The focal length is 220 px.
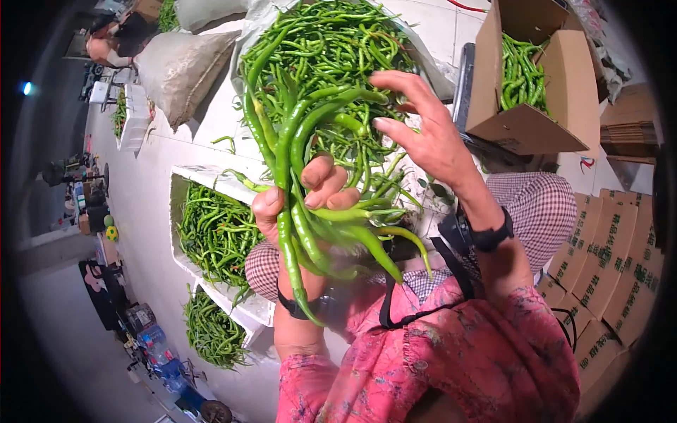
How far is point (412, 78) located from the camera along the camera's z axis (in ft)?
0.631

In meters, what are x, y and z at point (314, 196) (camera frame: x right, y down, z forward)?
(-0.021, -0.003, 0.183)

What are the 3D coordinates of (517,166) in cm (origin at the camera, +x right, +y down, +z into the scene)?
(56.2, -10.6, 50.7)

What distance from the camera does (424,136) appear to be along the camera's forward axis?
203mm

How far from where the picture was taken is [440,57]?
22.67 inches

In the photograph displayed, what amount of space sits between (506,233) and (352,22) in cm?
65.3

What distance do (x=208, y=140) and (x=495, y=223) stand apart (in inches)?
43.43

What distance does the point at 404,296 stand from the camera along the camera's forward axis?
1.169ft

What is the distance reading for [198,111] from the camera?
35.76 inches

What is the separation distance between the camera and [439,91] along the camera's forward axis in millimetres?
535

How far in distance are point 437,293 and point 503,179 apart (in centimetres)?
31.5

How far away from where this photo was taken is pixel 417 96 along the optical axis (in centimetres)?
18.8

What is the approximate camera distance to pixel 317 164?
181mm

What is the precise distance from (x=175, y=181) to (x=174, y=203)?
0.098 meters

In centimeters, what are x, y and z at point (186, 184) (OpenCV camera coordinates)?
(-65.6, -6.6, 75.8)

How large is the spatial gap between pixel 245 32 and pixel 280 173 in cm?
79.3

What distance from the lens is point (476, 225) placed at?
0.227 metres
